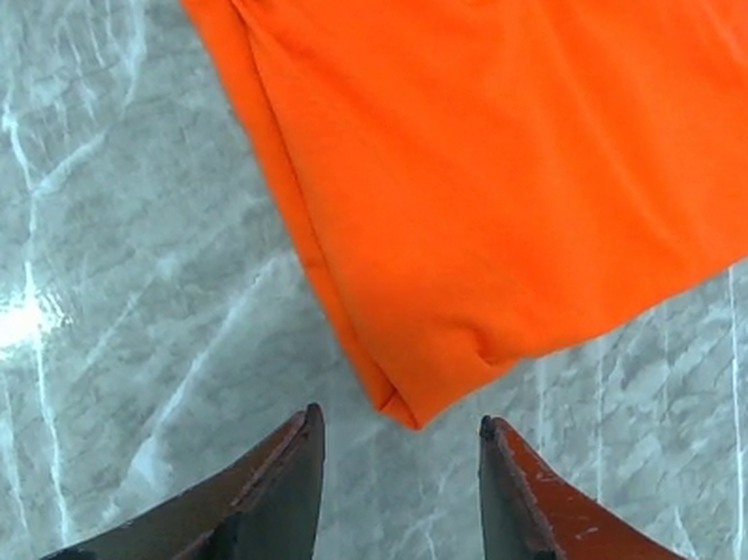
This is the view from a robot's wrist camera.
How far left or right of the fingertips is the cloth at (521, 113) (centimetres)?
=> right 3.8 centimetres
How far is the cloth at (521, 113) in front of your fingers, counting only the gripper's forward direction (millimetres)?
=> roughly 162 millimetres
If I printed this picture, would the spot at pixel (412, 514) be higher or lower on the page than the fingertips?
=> lower
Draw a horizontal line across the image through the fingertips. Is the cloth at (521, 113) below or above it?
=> above
